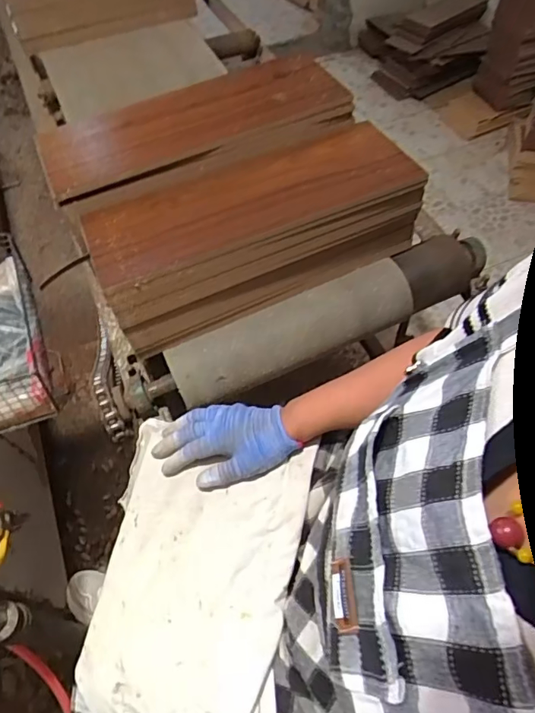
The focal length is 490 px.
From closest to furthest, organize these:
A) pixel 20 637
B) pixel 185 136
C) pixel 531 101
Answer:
1. pixel 20 637
2. pixel 185 136
3. pixel 531 101

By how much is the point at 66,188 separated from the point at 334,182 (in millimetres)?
377

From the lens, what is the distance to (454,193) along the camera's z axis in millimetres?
2041

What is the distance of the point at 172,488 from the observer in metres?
0.564

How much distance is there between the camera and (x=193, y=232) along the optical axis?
26.18 inches

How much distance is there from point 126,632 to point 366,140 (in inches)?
28.48

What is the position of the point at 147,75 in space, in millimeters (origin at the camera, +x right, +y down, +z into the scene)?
(-333, -781, 1369)

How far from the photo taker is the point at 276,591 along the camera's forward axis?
19.86 inches

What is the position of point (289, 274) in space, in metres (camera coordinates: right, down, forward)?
(0.032, -0.121, 0.730)

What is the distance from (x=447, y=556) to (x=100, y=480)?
1245 millimetres

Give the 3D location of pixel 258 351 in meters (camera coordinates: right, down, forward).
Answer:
(-0.014, -0.007, 0.737)

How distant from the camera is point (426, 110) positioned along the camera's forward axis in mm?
2460

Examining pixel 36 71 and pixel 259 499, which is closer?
pixel 259 499

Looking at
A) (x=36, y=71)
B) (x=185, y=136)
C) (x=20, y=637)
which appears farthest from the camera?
(x=36, y=71)

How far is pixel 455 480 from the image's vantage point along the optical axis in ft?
0.892

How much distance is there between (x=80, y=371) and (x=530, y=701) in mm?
1593

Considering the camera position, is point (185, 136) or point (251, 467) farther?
point (185, 136)

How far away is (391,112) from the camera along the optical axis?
8.094ft

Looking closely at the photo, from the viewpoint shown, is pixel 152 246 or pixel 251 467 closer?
pixel 251 467

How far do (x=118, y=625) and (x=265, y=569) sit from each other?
16.0cm

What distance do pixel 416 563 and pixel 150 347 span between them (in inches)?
20.14

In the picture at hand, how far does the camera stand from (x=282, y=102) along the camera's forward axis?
787 mm

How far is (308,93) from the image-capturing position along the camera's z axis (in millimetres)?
798
